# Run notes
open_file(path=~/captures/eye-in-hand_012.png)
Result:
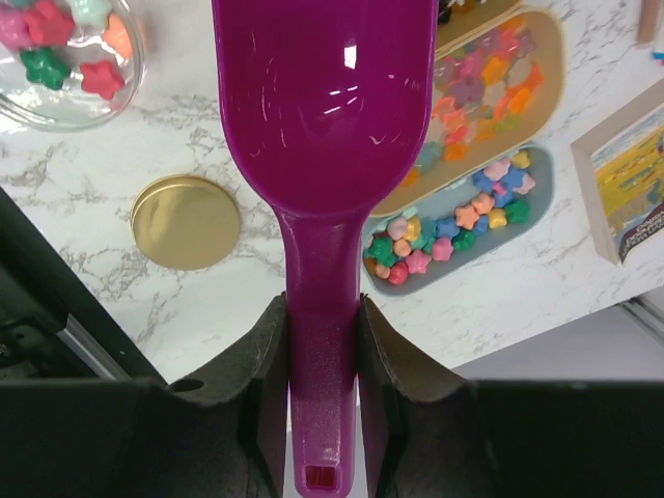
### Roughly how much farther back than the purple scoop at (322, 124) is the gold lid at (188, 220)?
20.9 cm

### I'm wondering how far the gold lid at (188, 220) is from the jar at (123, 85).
10.6 cm

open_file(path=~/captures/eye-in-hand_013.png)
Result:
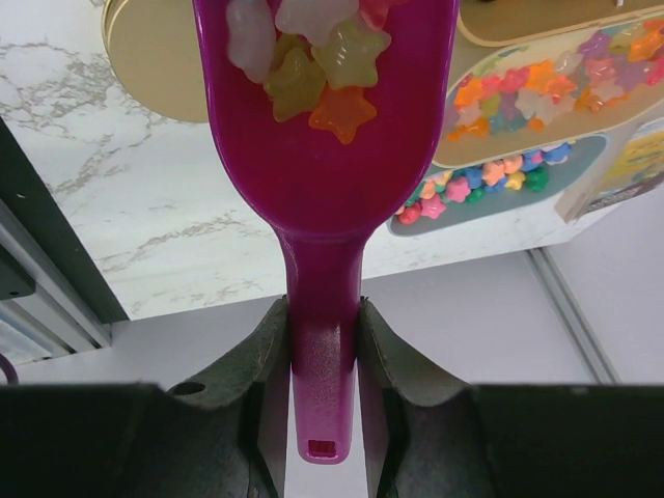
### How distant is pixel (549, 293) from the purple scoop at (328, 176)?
74.6 cm

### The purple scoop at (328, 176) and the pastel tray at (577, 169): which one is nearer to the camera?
the purple scoop

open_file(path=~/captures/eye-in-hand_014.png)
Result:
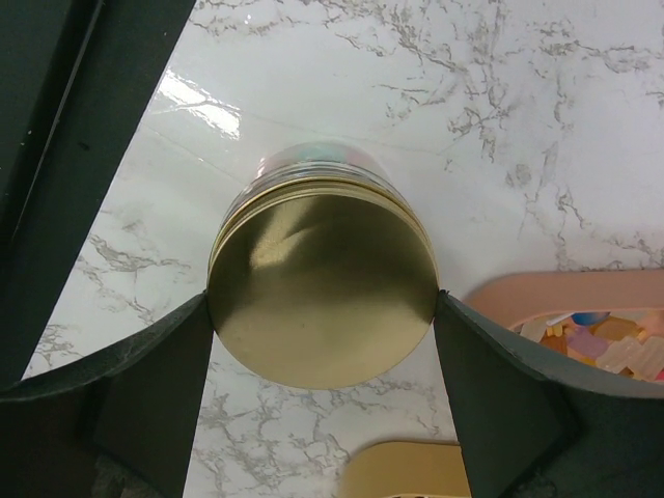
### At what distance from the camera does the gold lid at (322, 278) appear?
13.9 cm

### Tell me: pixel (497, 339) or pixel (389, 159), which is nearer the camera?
pixel (497, 339)

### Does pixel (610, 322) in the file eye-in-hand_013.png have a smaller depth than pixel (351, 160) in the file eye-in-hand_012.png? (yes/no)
no

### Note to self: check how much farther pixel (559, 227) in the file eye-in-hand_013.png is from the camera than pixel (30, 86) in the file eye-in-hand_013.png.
42.7 cm

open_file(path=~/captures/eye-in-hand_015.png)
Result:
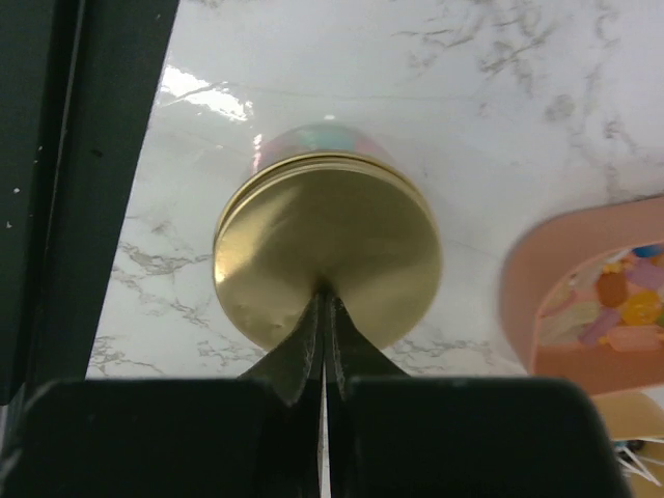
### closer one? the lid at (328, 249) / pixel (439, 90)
the lid at (328, 249)

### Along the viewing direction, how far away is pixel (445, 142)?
19.1 cm

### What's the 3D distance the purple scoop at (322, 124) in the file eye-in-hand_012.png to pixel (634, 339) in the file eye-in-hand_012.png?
74.4 cm

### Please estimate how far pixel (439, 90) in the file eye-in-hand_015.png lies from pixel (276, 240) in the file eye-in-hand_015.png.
10.5 cm

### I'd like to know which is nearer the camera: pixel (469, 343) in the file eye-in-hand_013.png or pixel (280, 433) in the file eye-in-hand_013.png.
pixel (280, 433) in the file eye-in-hand_013.png

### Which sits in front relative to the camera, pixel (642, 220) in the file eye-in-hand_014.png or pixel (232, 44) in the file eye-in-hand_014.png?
pixel (232, 44) in the file eye-in-hand_014.png

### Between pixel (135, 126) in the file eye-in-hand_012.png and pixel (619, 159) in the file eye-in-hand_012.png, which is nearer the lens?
pixel (135, 126) in the file eye-in-hand_012.png

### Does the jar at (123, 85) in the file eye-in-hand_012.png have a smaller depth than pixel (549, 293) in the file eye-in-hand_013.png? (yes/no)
yes

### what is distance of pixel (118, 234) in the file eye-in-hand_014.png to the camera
21.0 cm

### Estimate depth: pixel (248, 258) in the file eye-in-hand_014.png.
13.3 cm

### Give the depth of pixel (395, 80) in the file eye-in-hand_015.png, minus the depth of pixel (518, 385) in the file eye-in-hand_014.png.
9.2 cm

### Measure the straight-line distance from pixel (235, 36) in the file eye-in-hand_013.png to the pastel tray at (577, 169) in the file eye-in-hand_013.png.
36.9 cm

